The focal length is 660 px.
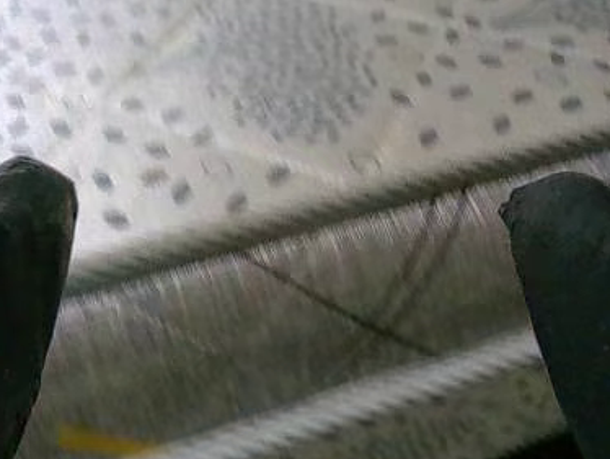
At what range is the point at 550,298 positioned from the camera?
0.311 feet

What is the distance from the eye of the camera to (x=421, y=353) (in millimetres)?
235

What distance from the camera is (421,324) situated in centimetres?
22.9

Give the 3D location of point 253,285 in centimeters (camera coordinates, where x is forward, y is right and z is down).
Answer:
(20.4, -1.6, 1.7)

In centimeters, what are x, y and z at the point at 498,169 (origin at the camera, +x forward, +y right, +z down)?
(22.6, 6.4, -2.0)

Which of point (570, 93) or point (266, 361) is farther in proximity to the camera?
point (570, 93)

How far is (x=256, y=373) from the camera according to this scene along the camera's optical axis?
0.216m

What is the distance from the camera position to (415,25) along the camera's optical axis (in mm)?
277

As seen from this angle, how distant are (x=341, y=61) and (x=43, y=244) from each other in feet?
0.649

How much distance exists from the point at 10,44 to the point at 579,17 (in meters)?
0.241

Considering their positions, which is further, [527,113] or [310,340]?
[527,113]

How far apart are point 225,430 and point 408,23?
176 millimetres

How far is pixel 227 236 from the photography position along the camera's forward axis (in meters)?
0.204

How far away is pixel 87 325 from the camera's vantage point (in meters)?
0.191

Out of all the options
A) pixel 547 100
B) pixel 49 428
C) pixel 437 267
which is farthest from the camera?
pixel 547 100

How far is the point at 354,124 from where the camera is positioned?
0.777 feet

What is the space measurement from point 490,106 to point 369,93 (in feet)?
0.142

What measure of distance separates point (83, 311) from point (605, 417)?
0.146 m

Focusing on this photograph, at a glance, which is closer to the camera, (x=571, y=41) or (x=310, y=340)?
(x=310, y=340)

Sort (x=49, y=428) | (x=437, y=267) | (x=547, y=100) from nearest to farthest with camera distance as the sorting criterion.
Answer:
(x=49, y=428) < (x=437, y=267) < (x=547, y=100)

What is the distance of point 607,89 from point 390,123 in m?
0.083

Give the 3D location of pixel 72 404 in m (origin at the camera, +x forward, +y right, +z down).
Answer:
(0.197, -0.069, 0.052)

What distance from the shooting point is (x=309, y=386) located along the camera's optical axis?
0.226 meters
